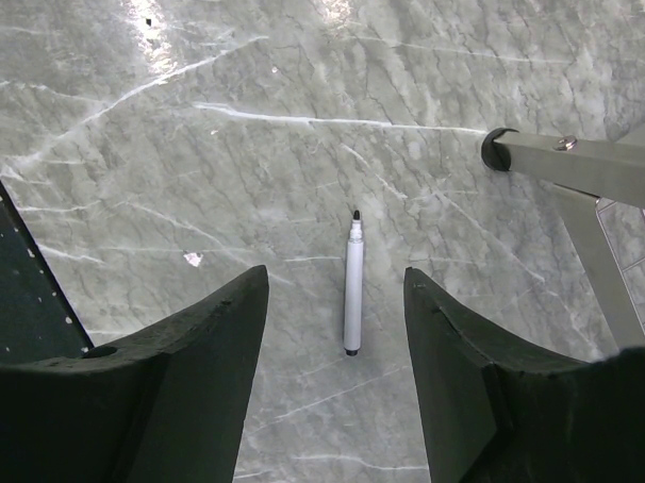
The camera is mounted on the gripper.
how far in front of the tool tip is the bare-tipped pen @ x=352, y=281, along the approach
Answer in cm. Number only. 4.8
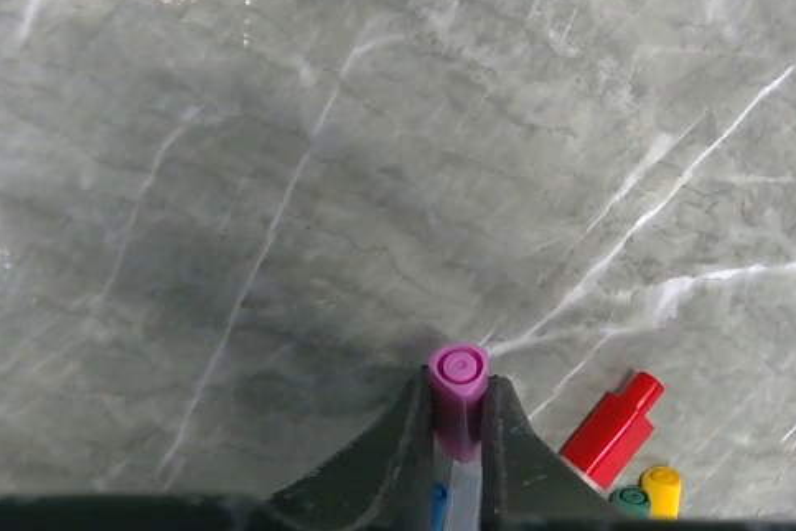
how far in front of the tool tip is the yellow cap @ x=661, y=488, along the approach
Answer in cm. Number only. 0.6
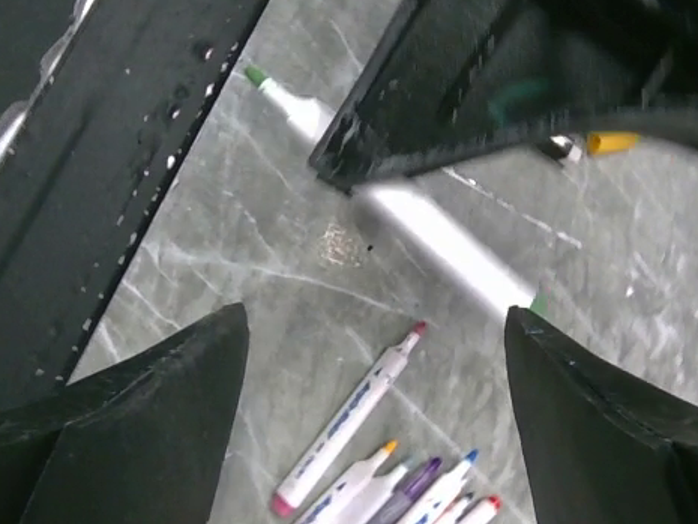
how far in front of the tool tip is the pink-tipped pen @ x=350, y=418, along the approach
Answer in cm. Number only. 3.7
